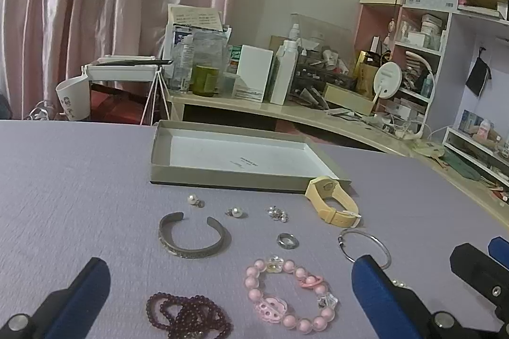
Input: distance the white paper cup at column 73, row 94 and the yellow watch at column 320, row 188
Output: 64.1 cm
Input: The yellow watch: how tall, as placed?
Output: 3.4 cm
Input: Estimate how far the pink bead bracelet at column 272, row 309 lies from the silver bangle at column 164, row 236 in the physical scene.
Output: 13.0 cm
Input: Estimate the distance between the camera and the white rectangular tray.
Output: 46.6 cm
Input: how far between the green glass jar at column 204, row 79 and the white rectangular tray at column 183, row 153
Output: 48.7 cm
